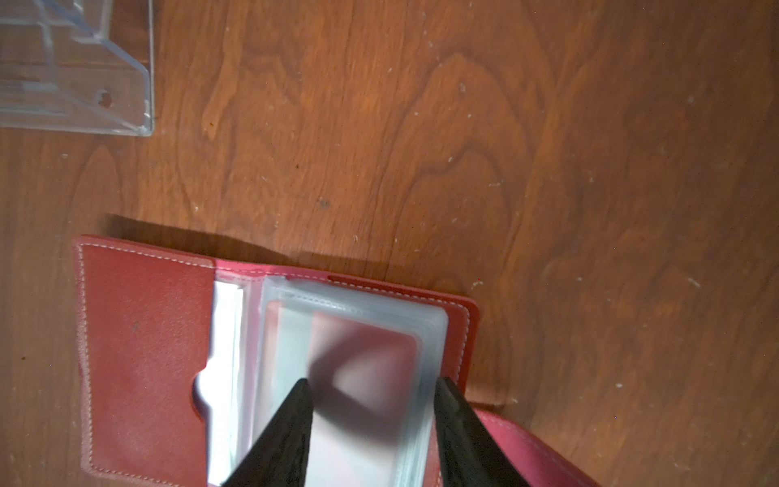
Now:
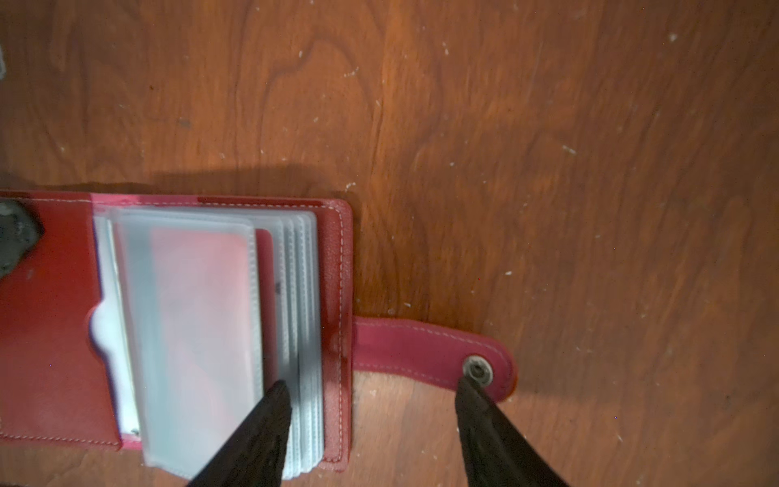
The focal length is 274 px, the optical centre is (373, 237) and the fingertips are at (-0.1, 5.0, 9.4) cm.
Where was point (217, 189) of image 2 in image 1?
[344, 267]
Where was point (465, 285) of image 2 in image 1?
[575, 391]
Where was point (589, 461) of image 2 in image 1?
out of view
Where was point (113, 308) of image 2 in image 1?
[226, 370]
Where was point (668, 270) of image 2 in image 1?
[773, 406]
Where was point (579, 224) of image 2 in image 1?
[695, 351]
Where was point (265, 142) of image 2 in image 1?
[400, 232]
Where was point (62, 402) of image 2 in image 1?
[154, 449]
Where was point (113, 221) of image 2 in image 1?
[251, 293]
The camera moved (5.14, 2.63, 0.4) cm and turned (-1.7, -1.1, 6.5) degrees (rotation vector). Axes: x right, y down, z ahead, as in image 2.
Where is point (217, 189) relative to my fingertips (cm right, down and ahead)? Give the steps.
In image 1: (344, 267)
Lens distortion: small
Corrected for the turn = (344, 267) rotated by (1.7, 1.1, -6.5) degrees = (352, 262)
Parallax in x = 352 - 217 = 135 px
Pixels from centre = 352 - 373 = -21 px
Depth = (focal length · move right - pixels from centre · move ahead) / parallax = (274 · 5.14 - (-21) · 0.4) / 135 = (1408.36 - (-8.4)) / 135 = 1416.76 / 135 = 10.5 cm
Right of the camera = (x - centre x) · depth / focal length = (217 - 373) · 10.5 / 274 = -6.0 cm
Down from the camera = (y - centre y) · depth / focal length = (189 - 237) · 10.5 / 274 = -1.8 cm
Offset = (right, down, depth) - fingertips = (-6.0, -1.8, 10.5) - (-0.1, 5.0, 9.4) = (-5.9, -6.8, 1.1) cm
If I closed now, would that point be between the fingertips? no
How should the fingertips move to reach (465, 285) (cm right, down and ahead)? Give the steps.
In image 1: (575, 391)
Lens distortion: small
Corrected for the turn = (575, 391) rotated by (1.7, 1.1, -6.5) degrees = (596, 359)
Parallax in x = 596 - 465 = 131 px
Pixels from centre = 596 - 373 = 223 px
Depth = (focal length · move right - pixels from centre · move ahead) / parallax = (274 · 5.14 - 223 · 0.4) / 131 = (1408.36 - 89.2) / 131 = 1319.16 / 131 = 10.1 cm
Right of the camera = (x - centre x) · depth / focal length = (465 - 373) · 10.1 / 274 = 3.4 cm
Down from the camera = (y - centre y) · depth / focal length = (285 - 237) · 10.1 / 274 = 1.8 cm
Offset = (right, down, depth) - fingertips = (3.4, 1.8, 10.1) - (-0.1, 5.0, 9.4) = (3.5, -3.2, 0.7) cm
If I closed now, would that point be between the fingertips? no
